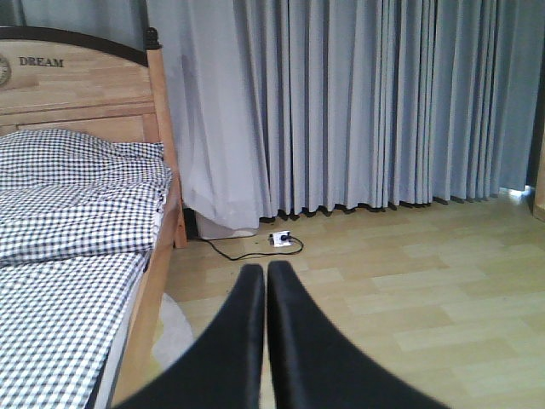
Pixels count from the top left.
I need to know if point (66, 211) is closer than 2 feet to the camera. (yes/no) no
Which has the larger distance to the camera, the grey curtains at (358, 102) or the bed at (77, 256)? the grey curtains
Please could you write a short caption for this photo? A quiet bedroom with a wooden bed and long, closed curtains.
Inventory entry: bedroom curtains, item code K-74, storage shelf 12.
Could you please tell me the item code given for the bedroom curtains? The item code for the bedroom curtains is K-74.
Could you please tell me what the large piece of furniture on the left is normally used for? Sleeping or resting
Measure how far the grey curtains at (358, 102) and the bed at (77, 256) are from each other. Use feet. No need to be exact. 6 feet
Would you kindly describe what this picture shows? A room with a pale wood-look floor has a wooden bed with checked bedding on the left, long grey curtains across the back, and a small white object with a black cord on the floor.
